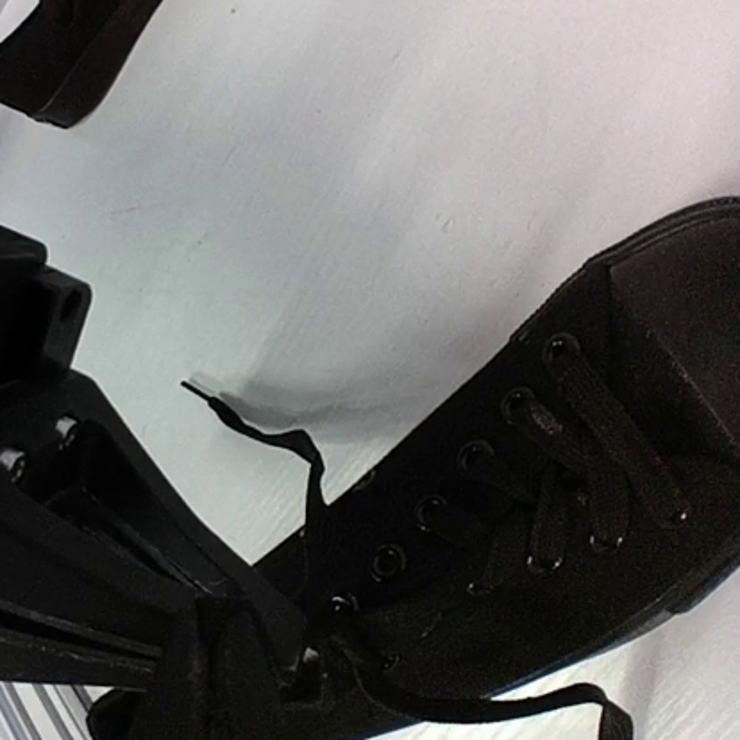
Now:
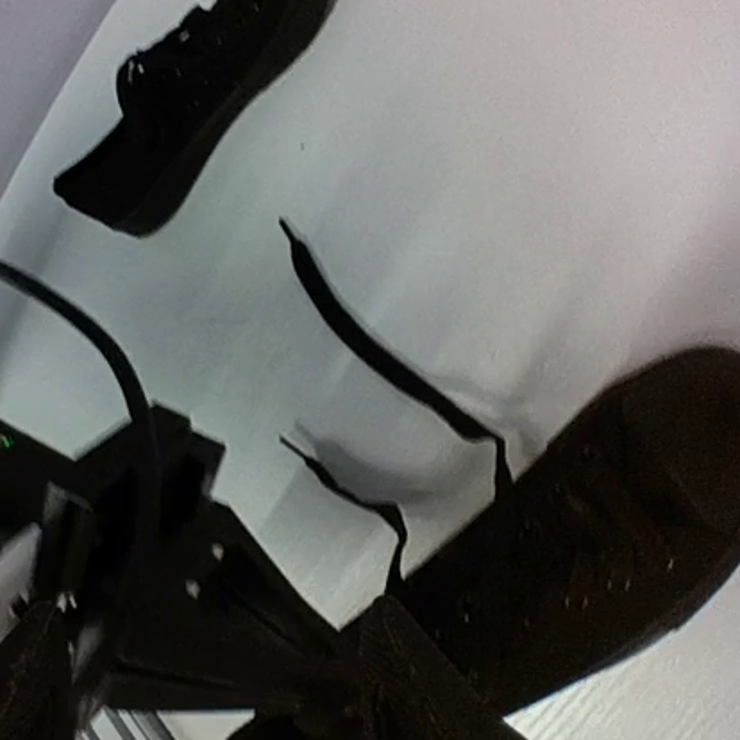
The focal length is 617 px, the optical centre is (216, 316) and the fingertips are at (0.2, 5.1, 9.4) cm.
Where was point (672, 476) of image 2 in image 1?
[686, 380]
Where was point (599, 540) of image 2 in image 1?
[577, 473]
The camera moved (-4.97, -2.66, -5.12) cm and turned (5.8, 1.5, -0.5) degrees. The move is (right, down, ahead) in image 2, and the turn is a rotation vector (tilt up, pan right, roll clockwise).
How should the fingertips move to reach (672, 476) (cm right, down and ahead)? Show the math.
Same point in image 1: (686, 380)
Lens distortion: too large to triangulate
Depth ~ 15.8 cm
Right of the camera ~ 14.9 cm
Down from the camera ~ 5.2 cm
Offset = (right, down, depth) - fingertips = (14.9, 5.2, 15.8) - (0.2, 5.1, 9.4) = (14.7, 0.1, 6.4) cm
Between the fingers? no
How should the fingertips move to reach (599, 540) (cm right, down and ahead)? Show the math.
Same point in image 1: (577, 473)
Lens distortion: too large to triangulate
Depth ~ 16.8 cm
Right of the camera ~ 12.7 cm
Down from the camera ~ 7.5 cm
Offset = (right, down, depth) - fingertips = (12.7, 7.5, 16.8) - (0.2, 5.1, 9.4) = (12.5, 2.4, 7.4) cm
Between the fingers? no
